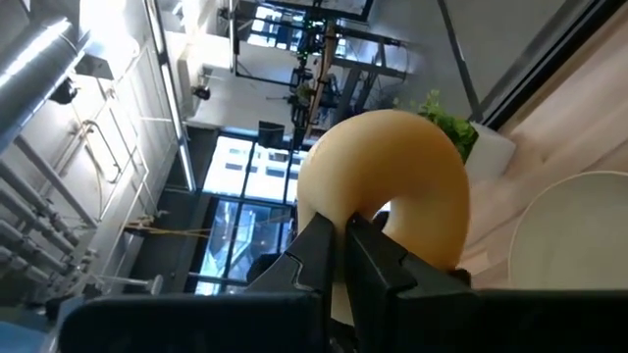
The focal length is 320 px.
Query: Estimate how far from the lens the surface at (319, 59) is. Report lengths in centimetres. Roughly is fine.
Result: Somewhere near 355 cm.
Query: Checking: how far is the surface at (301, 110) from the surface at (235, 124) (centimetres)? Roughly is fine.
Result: Roughly 143 cm.
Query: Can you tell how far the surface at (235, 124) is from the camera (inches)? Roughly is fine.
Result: About 190 in.
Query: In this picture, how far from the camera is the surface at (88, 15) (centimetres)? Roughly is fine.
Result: I'd estimate 225 cm.
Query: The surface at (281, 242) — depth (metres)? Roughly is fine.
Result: Estimated at 4.54 m.
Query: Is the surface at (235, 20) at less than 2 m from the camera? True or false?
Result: False.
